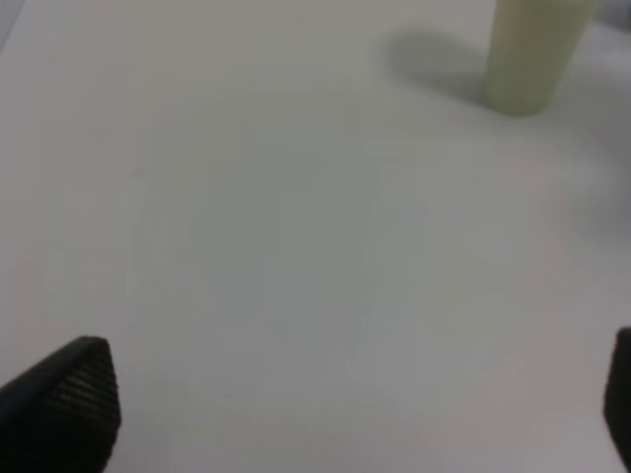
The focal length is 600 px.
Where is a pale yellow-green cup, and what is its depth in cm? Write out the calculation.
Position in the image: (537, 33)
Opposite edges: (491, 47), (569, 59)
Apparent size = √((569 − 491)² + (59 − 47)²) = 79 px
Physical size ≈ 5.0 cm
Distance from the camera = focal length × physical size ÷ apparent size = 600 × 5.0 ÷ 79 = 38.0 cm
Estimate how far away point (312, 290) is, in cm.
35.6
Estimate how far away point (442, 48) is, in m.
0.49
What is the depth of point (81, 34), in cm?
50.0
